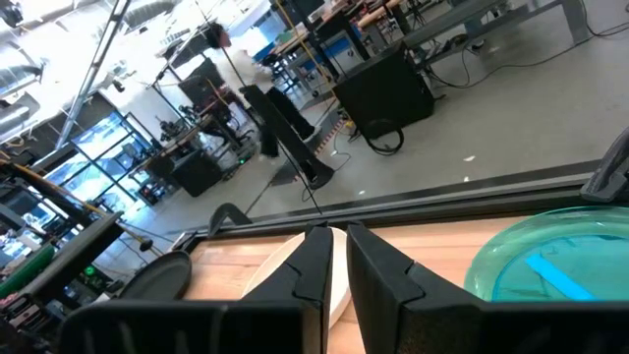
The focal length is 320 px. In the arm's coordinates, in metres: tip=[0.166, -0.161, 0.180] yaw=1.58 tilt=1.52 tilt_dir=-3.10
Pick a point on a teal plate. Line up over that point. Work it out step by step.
Teal plate: at (550, 260)
Where the gripper would land: below the image
Error right in the image ~ 0.086 m
Error up in the image ~ 0.110 m
Image right, in the arm's axes = (cos(yaw), sin(yaw)) = (cos(1.58), sin(1.58)) = (-0.009, 1.000)
Image up, in the arm's axes = (-sin(yaw), cos(yaw)) = (-1.000, -0.009)
Move = error right * image right + error up * image up = 0.086 * (-0.009, 1.000) + 0.110 * (-1.000, -0.009) = (-0.111, 0.085) m
Goal = tip + move = (0.166, -0.161) + (-0.111, 0.085) = (0.055, -0.076) m
Distance to move = sqrt((-0.111)**2 + 0.085**2) = 0.140 m
Lined up before moving (within 0.02 m)? 0.140 >= 0.02, so no
